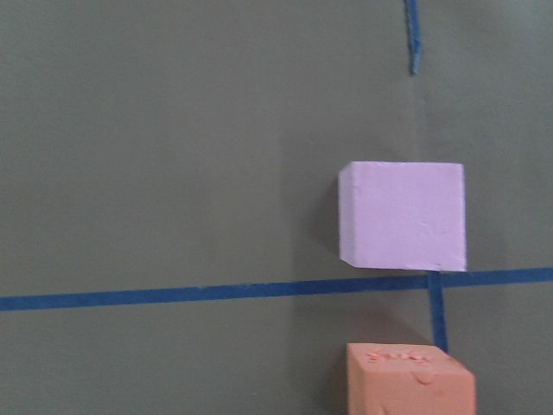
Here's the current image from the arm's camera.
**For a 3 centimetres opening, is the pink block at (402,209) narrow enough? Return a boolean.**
False

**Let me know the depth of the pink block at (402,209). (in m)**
About 0.23 metres.

